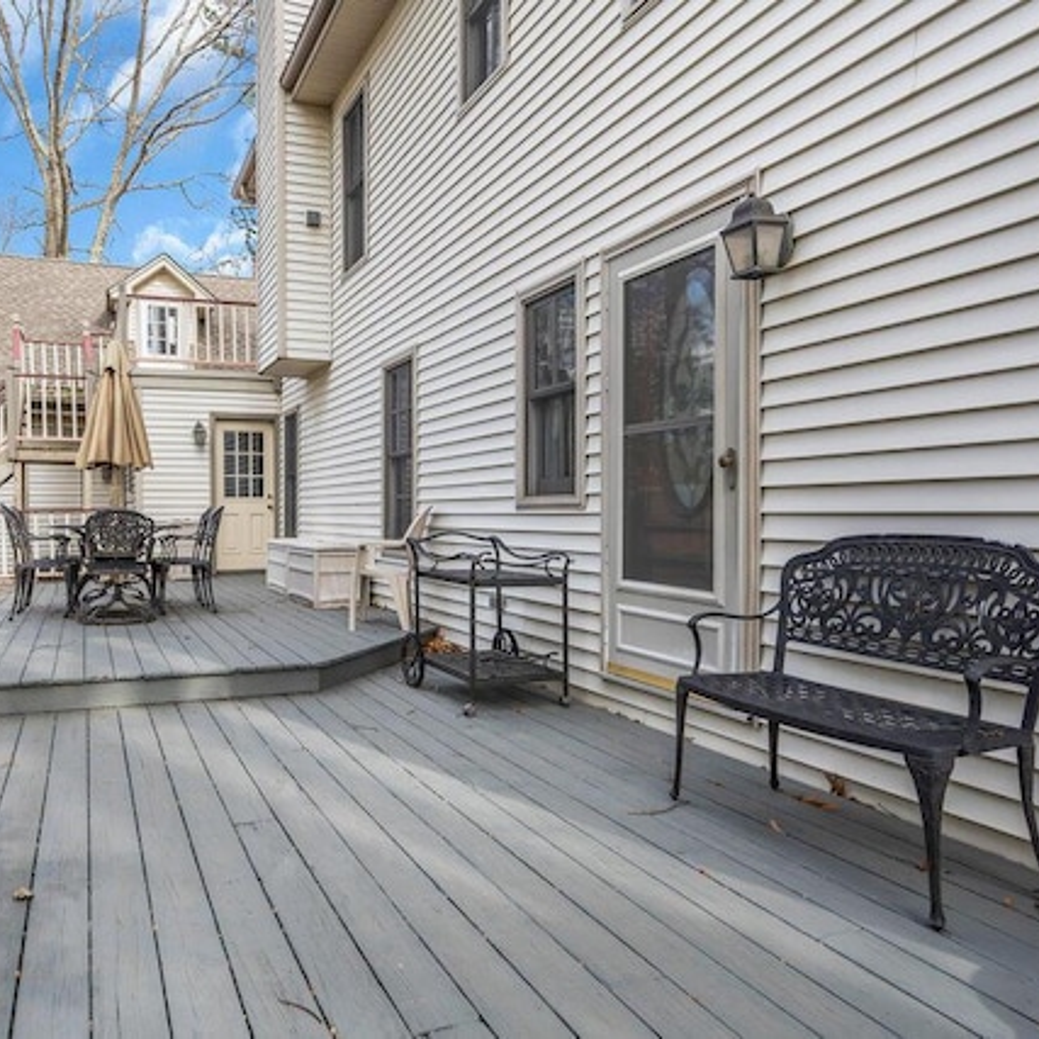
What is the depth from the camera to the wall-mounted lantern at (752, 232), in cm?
308.2
